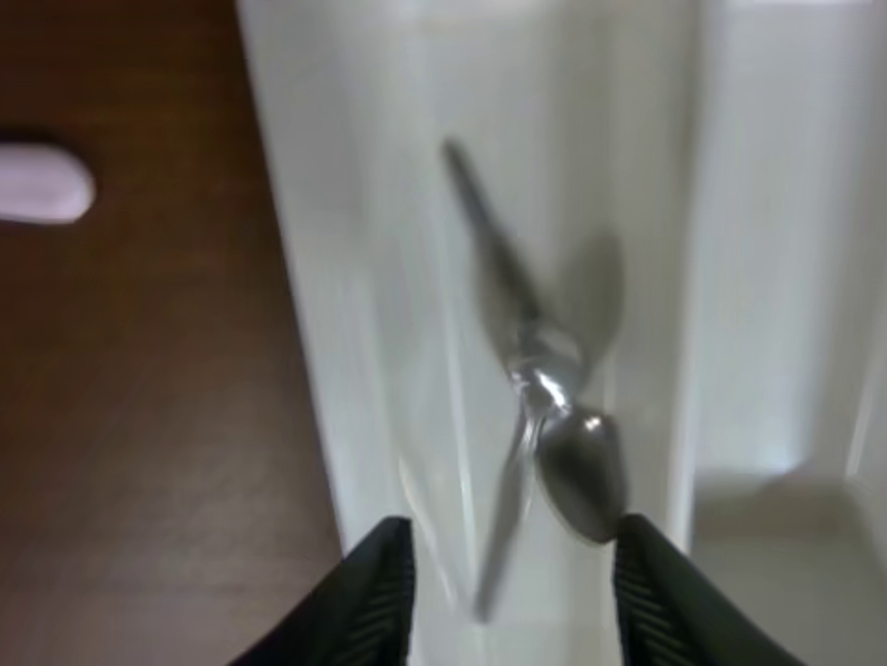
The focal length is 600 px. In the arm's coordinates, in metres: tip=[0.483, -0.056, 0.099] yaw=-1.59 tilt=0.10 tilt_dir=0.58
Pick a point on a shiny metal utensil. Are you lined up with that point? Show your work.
Shiny metal utensil: at (581, 461)
Spot straight below the gripper: (535, 319)
Error right in the image ≈ 0.017 m
Error up in the image ≈ -0.052 m
Image right, in the arm's axes = (cos(yaw), sin(yaw)) = (cos(-1.59), sin(-1.59)) = (-0.019, -1.000)
Image up, in the arm's axes = (-sin(yaw), cos(yaw)) = (1.000, -0.019)
Move = error right * image right + error up * image up = 0.017 * (-0.019, -1.000) + (-0.052) * (1.000, -0.019) = (-0.052, -0.016) m
New position = tip + move = (0.483, -0.056) + (-0.052, -0.016) = (0.431, -0.072) m
Length of the move = sqrt((-0.052)^2 + (-0.016)^2) = 0.054 m
Lined up (within 0.02 m)? 0.054 >= 0.02, so no
